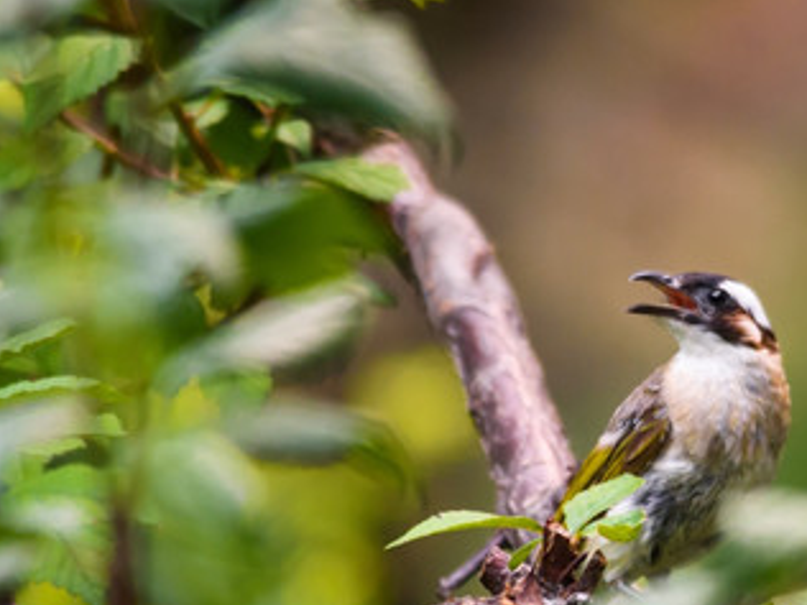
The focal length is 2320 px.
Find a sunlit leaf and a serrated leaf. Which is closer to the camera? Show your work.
Sunlit leaf: pixel (277, 333), depth ~ 53.2 cm
Serrated leaf: pixel (460, 524), depth ~ 72.8 cm
Comparison: 53.2 < 72.8
Answer: sunlit leaf
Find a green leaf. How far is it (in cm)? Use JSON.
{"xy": [323, 62], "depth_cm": 52.2}
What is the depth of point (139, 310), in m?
0.497
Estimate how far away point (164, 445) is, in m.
0.519
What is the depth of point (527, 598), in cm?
82.1
